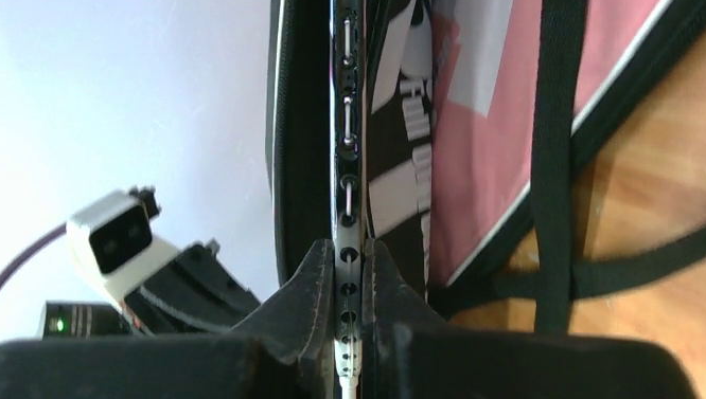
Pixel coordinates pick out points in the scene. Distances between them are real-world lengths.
Operator: distance the spot at pixel [609, 16] and the spot at pixel [175, 22]
A rough figure will do.
Robot: 0.64 metres
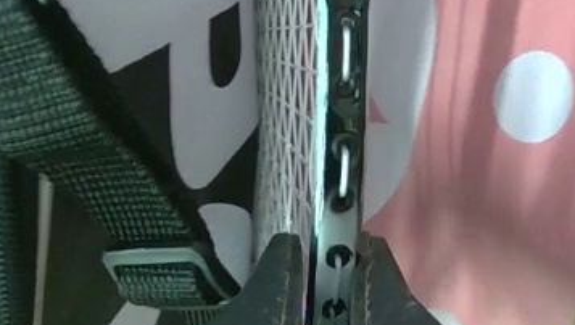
Operator: distance the spot at pixel [113, 20] and the spot at pixel [417, 163]
A rough figure will do.
Robot: 0.07 metres
